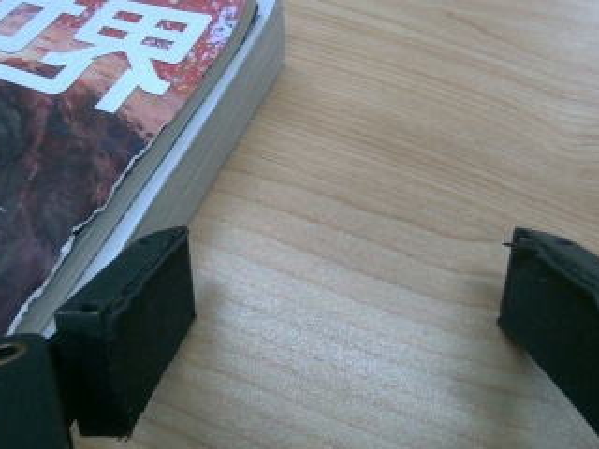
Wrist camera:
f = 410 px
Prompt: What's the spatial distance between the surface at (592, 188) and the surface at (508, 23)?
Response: That's roughly 77 mm.

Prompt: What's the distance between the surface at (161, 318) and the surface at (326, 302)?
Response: My estimate is 43 mm.

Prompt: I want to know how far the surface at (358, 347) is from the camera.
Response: Roughly 97 mm from the viewpoint.

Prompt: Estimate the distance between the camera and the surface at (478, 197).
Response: Somewhere near 116 mm.

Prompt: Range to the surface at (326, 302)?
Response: Close to 103 mm.

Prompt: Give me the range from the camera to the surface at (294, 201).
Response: It's roughly 118 mm from the lens.

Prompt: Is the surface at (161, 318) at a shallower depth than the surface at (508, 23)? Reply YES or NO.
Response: YES

